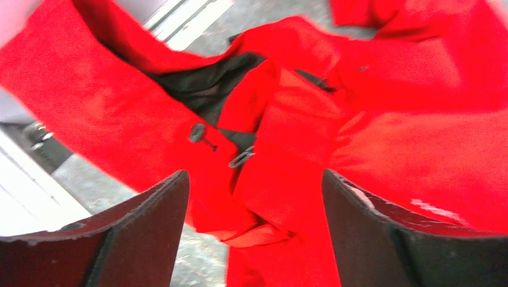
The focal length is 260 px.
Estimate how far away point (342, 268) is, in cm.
11.7
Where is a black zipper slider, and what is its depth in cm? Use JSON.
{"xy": [237, 161], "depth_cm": 29.2}
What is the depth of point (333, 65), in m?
0.306
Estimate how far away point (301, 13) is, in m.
0.336
